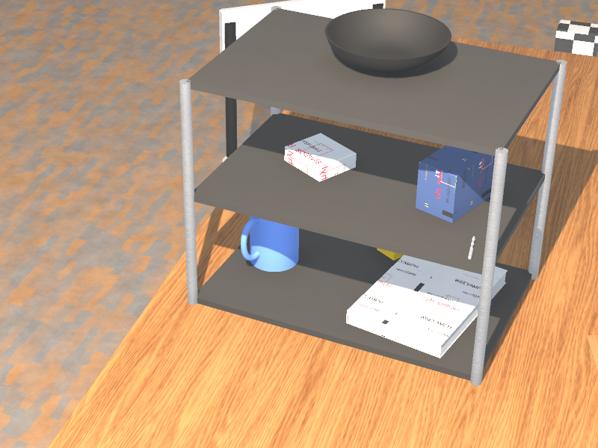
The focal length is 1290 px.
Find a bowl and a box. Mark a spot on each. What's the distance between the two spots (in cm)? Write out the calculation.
Bowl: pixel (387, 39), depth ~ 194.2 cm
Box: pixel (320, 157), depth ~ 198.2 cm
Offset across the image ~ 20.1 cm
Depth offset = 198.2 - 194.2 = 4.0 cm
Distance = sqrt(offset across the image**2 + depth offset**2) = sqrt(20.1**2 + 4.0**2) = 20.5 cm
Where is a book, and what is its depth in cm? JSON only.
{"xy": [421, 304], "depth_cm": 198.0}
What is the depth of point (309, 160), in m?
1.97
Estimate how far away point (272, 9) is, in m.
2.06
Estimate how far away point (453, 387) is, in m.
1.86
